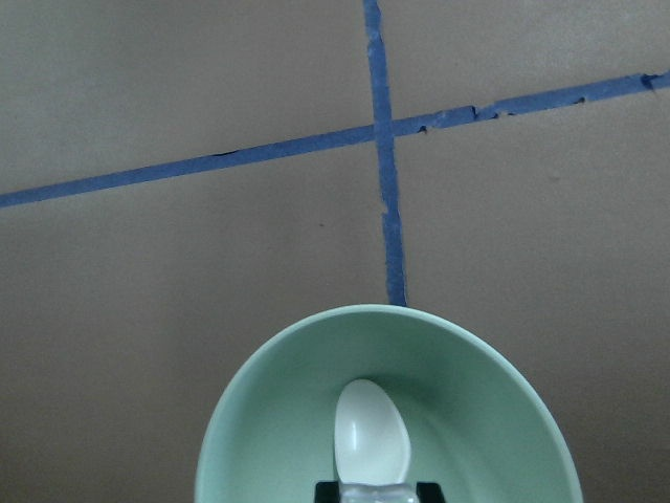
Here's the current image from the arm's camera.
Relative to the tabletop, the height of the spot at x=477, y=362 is 4.7 cm.
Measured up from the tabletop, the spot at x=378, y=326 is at 4.6 cm.
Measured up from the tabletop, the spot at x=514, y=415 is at 4.1 cm.
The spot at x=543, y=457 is 4.7 cm above the tabletop.
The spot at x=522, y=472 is 3.1 cm above the tabletop.
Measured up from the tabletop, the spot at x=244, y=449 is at 4.0 cm.
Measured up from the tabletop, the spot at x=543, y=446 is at 4.9 cm.
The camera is 23.7 cm above the tabletop.
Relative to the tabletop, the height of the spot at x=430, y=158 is 0.0 cm.
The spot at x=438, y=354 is 3.6 cm above the tabletop.
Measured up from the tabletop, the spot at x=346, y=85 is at 0.0 cm.
